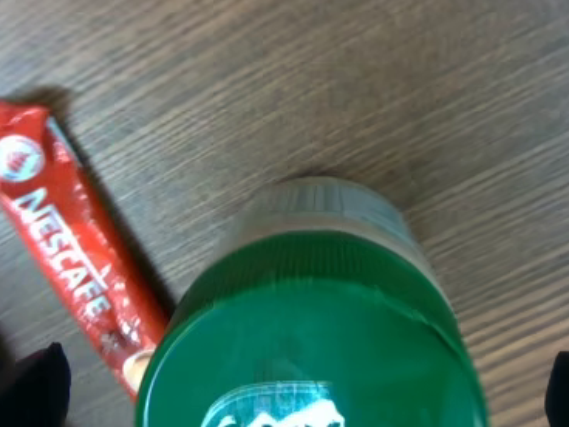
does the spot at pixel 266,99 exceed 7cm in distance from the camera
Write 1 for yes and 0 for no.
1
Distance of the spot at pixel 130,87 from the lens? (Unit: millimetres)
162mm or so.
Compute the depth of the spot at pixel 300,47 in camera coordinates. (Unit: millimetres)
Estimated at 153mm.
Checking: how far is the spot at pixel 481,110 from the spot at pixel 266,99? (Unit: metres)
~0.068m
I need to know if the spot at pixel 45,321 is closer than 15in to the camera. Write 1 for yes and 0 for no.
1
